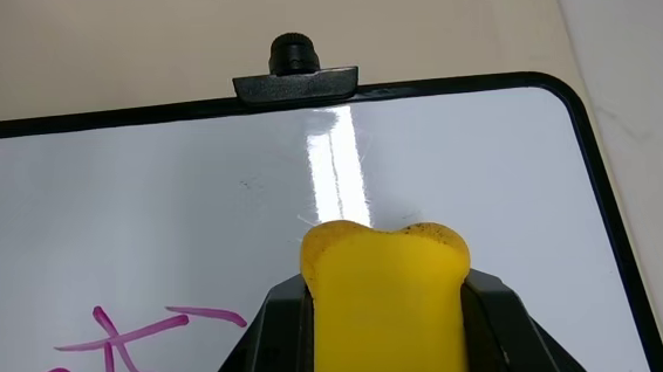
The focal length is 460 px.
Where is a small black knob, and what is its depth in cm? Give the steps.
Location: (292, 50)
Opposite edges: (270, 55), (314, 51)
Size in the image = sqrt((314 - 270)^2 + (55 - 51)^2) = 44 px
Real size: about 1.1 cm
Depth = focal length * real size / size in the image = 460 * 1.1 / 44 = 11.5 cm
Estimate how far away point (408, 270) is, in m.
0.081
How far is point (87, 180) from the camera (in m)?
0.110
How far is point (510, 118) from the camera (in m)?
0.120
